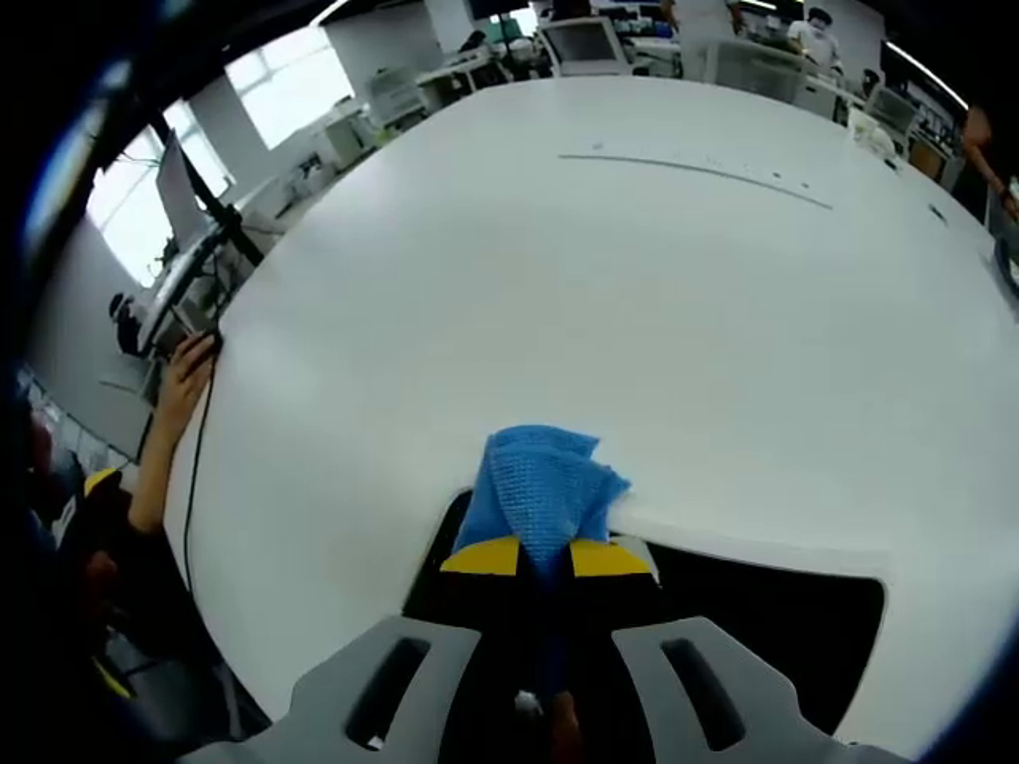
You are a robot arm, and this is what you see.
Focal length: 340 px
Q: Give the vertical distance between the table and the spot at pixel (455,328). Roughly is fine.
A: 0 millimeters
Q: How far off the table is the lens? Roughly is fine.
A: 145 millimeters
